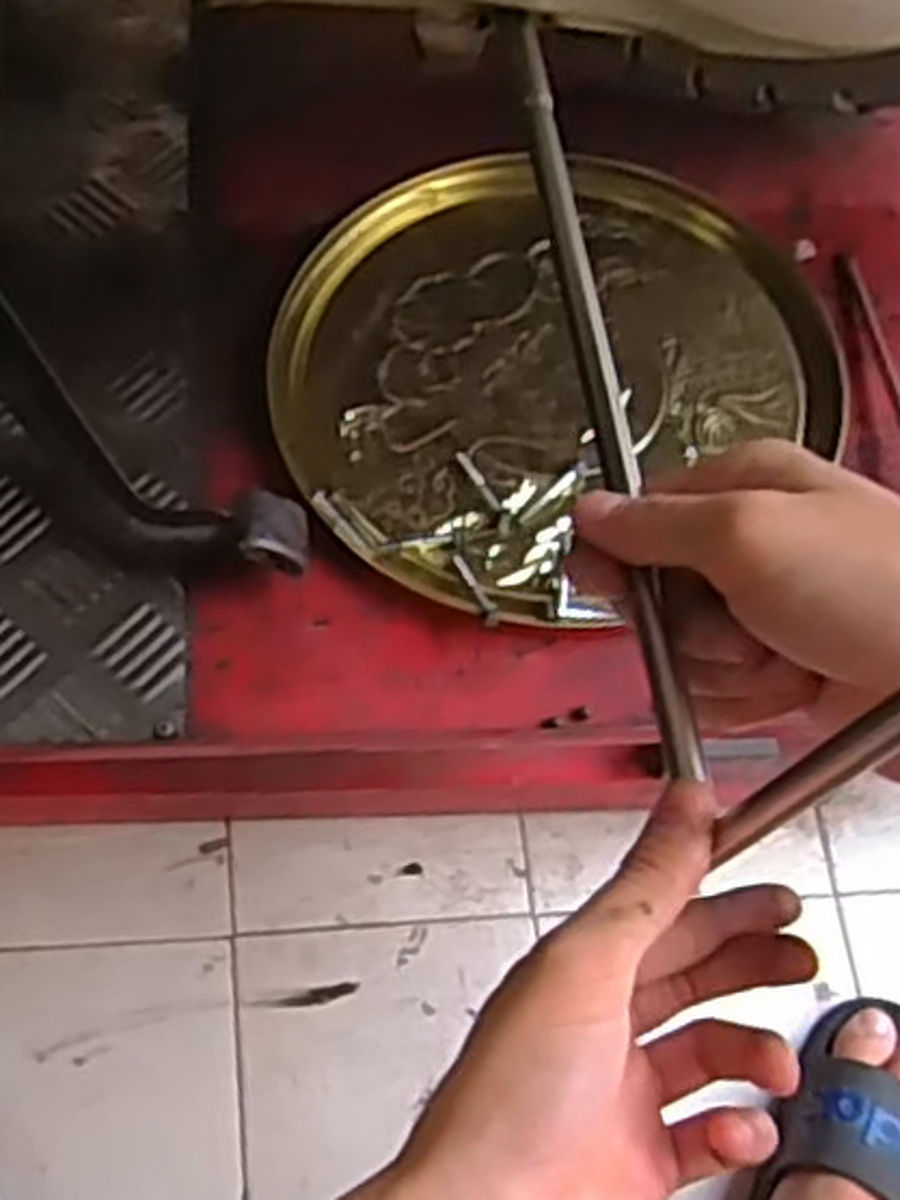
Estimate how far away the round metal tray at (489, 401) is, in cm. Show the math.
Opposite edges: (265, 390), (846, 390)
Actual size ≈ 27.6 cm
Apparent size = 846 - 265 = 581 px
Focal length ≈ 1300 px
Distance from the camera = focal length · actual size / apparent size = 1300 · 27.6 / 581 = 61.8 cm
